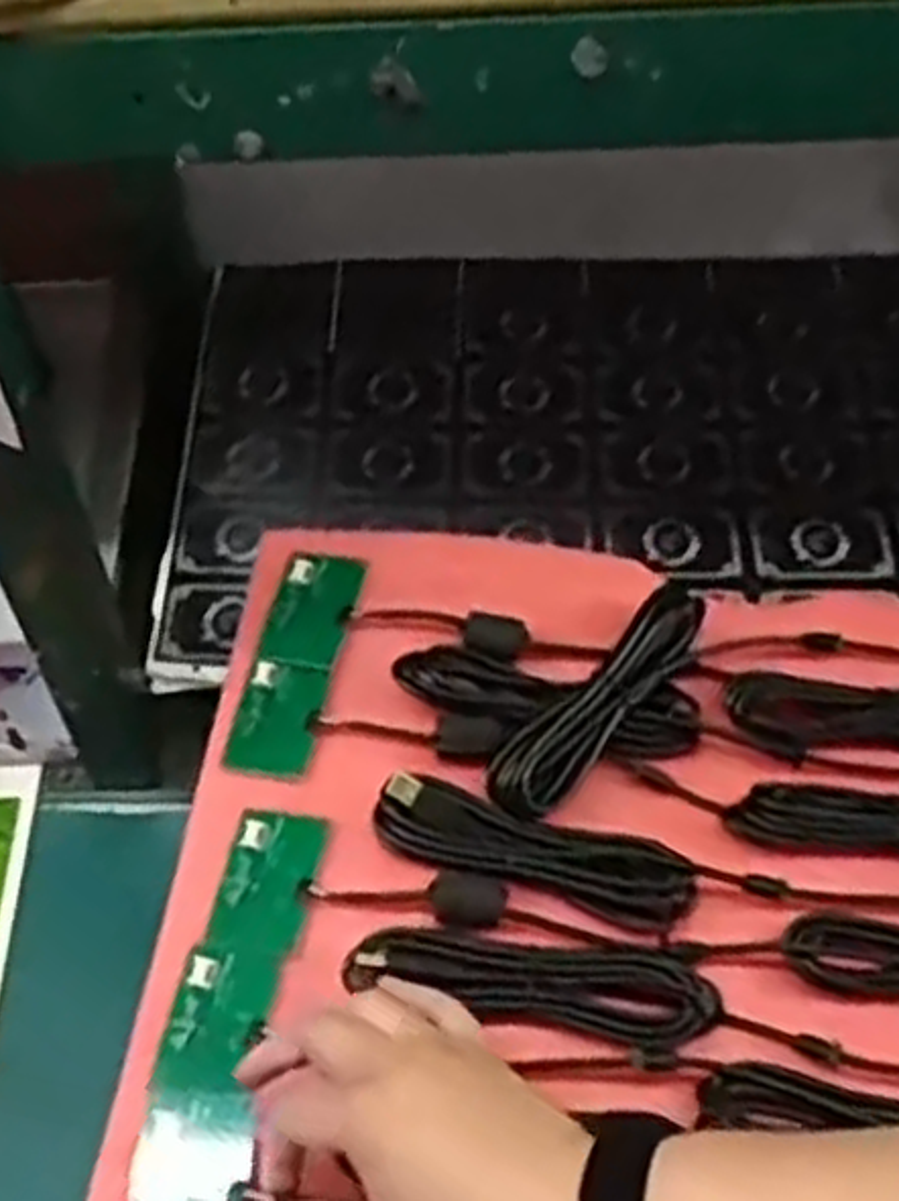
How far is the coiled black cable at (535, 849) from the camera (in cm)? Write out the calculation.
Edges: (375, 808), (693, 899)
Real span: about 15.2 cm
Span in the image = sqrt((693 - 375)^2 + (899 - 808)^2) = 331 px
Focal length: about 1370 px
Depth = focal length * real span / span in the image = 1370 * 15.2 / 331 = 62.9 cm
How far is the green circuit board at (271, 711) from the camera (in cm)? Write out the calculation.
Edges: (293, 663), (264, 775)
Real span: about 5.9 cm
Span in the image = sqrt((293 - 264)^2 + (775 - 663)^2) = 116 px
Depth = focal length * real span / span in the image = 1370 * 5.9 / 116 = 69.7 cm
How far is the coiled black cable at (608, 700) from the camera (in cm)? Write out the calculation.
Edges: (698, 597), (500, 807)
Real span: about 13.9 cm
Span in the image = sqrt((698 - 500)^2 + (807 - 597)^2) = 289 px
Depth = focal length * real span / span in the image = 1370 * 13.9 / 289 = 65.9 cm
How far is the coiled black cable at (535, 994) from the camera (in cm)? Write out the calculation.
Edges: (353, 949), (723, 1016)
Real span: about 16.3 cm
Span in the image = sqrt((723 - 353)^2 + (1016 - 949)^2) = 376 px
Depth = focal length * real span / span in the image = 1370 * 16.3 / 376 = 59.4 cm
